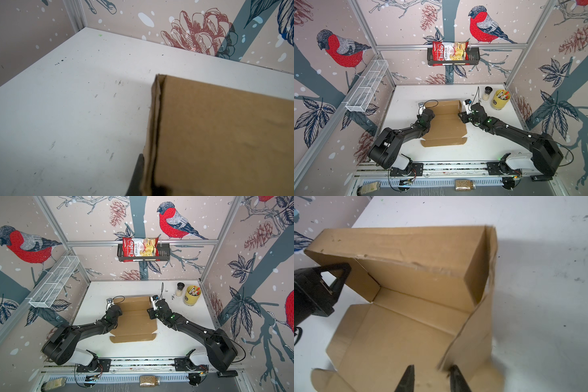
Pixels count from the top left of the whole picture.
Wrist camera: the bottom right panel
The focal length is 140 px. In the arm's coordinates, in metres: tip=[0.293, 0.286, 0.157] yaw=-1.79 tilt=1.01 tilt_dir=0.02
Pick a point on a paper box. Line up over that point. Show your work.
Paper box: at (406, 342)
Going straight down, the gripper lands at: (462, 372)
Gap right in the image ≈ -0.101 m
Gap up in the image ≈ 0.048 m
Image right, in the arm's axes = (cos(yaw), sin(yaw)) = (cos(-1.79), sin(-1.79)) = (-0.217, -0.976)
Image up, in the arm's axes = (-sin(yaw), cos(yaw)) = (0.976, -0.217)
Move = gap right · image right + gap up · image up = -0.101 · (-0.217, -0.976) + 0.048 · (0.976, -0.217) = (0.069, 0.088) m
New position = tip + move = (0.293, 0.286) + (0.069, 0.088) = (0.362, 0.374) m
Length of the move = √(0.069² + 0.088²) = 0.112 m
Lined up before the move (within 0.02 m)? 0.112 ≥ 0.02, so no
